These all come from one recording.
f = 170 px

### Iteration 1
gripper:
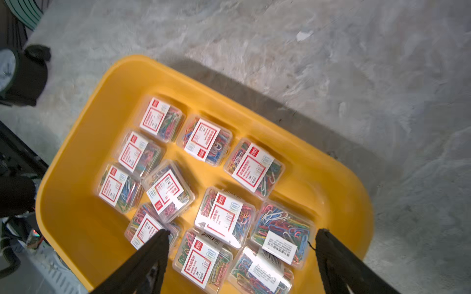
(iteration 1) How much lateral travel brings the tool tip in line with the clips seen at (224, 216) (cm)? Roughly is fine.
Left 2 centimetres

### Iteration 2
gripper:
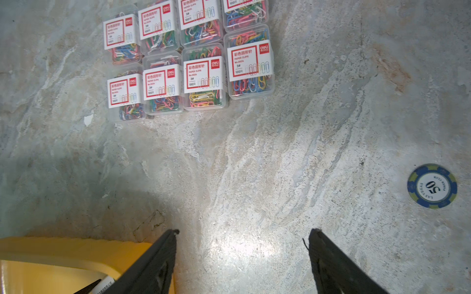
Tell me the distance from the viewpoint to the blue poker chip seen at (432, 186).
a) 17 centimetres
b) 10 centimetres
a) 17 centimetres
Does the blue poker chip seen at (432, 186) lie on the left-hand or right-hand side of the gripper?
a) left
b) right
b) right

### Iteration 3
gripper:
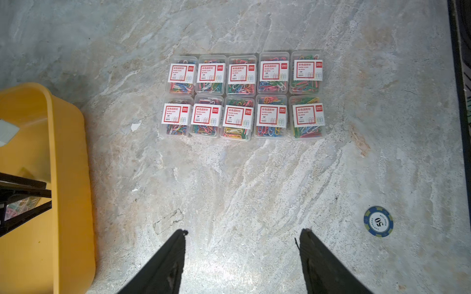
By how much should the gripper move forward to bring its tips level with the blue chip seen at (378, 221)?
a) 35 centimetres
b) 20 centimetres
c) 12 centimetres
c) 12 centimetres
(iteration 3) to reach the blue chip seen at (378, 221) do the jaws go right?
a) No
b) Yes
b) Yes

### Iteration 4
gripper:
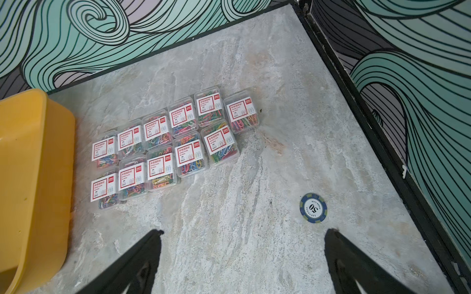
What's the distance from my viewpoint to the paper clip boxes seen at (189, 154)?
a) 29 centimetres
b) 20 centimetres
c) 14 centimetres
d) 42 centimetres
a) 29 centimetres
